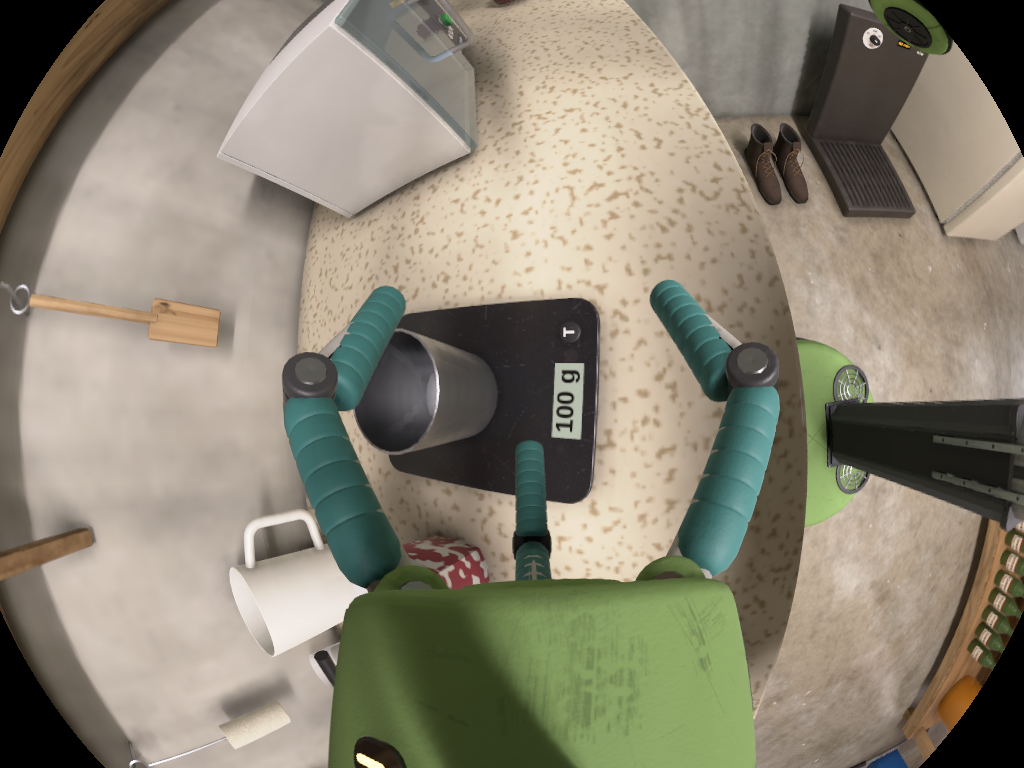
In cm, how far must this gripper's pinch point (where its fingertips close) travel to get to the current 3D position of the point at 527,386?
15.2

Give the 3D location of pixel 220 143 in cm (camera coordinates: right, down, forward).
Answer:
(-48.0, -39.6, 30.1)

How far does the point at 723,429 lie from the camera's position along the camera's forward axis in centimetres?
6.3

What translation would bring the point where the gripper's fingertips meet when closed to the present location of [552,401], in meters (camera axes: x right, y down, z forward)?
(0.026, 0.024, 0.142)

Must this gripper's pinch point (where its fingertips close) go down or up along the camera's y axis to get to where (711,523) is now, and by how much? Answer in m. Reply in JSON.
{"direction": "down", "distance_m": 0.035}

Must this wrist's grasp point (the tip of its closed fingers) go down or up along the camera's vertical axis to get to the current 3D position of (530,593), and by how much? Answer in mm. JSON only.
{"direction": "down", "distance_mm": 34}

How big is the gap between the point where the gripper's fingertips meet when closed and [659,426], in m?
0.170

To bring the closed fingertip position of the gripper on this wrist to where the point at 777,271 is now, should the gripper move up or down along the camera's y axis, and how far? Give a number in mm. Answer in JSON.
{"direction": "up", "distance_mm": 85}

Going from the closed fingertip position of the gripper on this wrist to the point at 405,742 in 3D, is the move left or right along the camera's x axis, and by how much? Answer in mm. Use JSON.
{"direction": "left", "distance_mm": 19}

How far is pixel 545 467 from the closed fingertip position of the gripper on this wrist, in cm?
16.3

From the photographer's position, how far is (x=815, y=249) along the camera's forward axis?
0.799 metres

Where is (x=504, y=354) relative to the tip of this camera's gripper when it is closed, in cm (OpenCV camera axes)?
(-1.3, -1.6, 16.2)

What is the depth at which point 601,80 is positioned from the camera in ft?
0.916

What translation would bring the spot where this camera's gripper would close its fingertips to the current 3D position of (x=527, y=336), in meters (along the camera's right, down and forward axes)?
(0.006, -0.031, 0.154)

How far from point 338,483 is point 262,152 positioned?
16.71 inches

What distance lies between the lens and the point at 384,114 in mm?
252

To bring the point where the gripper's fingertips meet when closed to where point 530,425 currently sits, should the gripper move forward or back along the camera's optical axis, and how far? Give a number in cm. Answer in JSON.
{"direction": "forward", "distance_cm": 14.9}

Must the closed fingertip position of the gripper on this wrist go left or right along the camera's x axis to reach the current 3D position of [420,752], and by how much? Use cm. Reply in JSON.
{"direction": "left", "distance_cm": 1.7}

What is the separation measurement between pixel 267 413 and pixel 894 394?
5.754ft

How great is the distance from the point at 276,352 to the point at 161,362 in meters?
0.194
